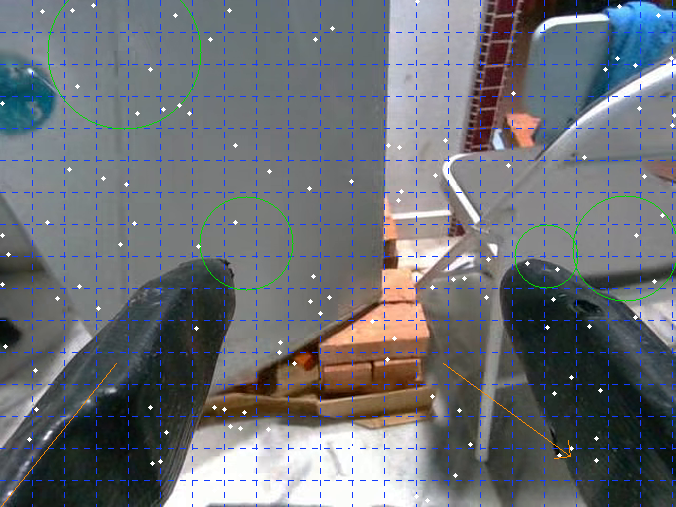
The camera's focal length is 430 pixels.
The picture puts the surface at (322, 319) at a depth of 31.6 in.
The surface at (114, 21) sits 16.3 in from the camera.
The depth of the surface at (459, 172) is 30.4 in.
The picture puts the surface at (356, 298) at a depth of 31.4 in.
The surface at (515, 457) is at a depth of 31.6 in.
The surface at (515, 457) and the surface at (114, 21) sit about 35.6 in from each other.
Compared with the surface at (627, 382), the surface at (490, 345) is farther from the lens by 22.8 in.
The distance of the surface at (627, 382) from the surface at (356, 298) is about 29.1 in.
